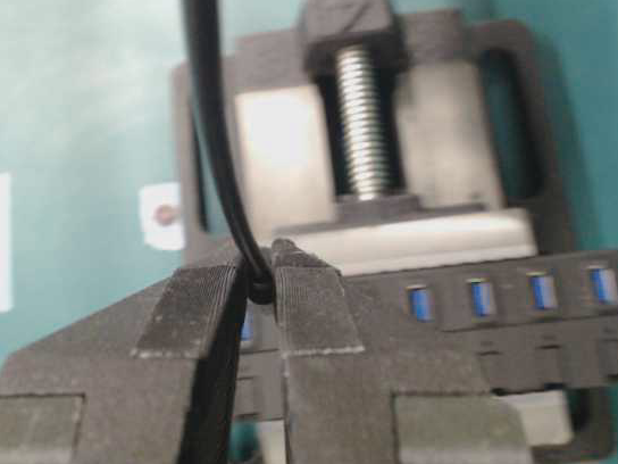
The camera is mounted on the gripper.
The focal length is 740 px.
**Question:** distance camera point (x=415, y=99)
Tell me briefly.
**Answer:** 0.300 m from the camera.

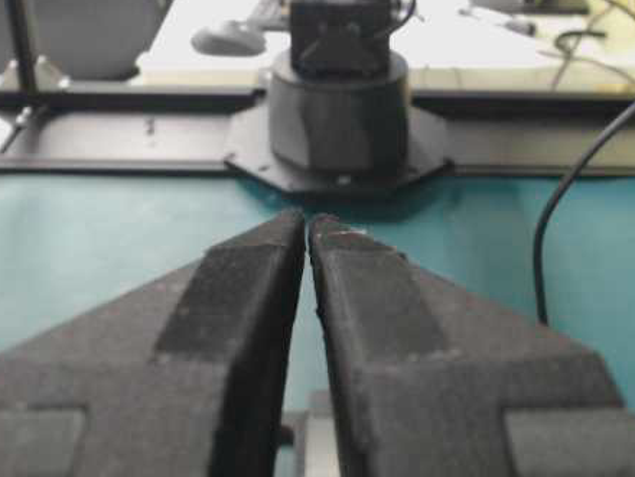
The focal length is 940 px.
**Question:** distance camera point (x=521, y=83)
Tell me briefly.
**Answer:** 1.105 m from the camera.

